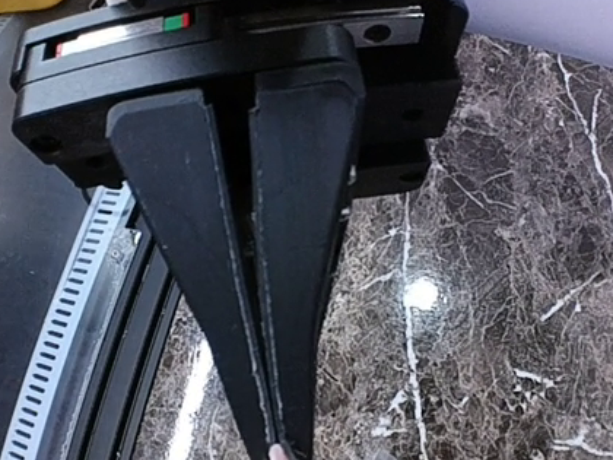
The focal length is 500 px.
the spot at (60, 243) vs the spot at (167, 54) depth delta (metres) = 0.373
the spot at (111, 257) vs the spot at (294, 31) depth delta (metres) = 0.360
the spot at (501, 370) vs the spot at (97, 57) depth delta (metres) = 0.296
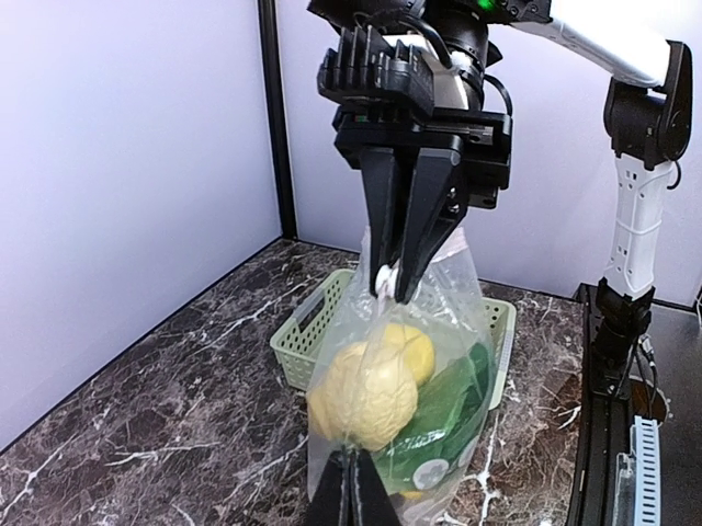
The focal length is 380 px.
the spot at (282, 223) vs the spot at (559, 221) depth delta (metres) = 0.315
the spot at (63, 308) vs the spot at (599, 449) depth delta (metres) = 0.129
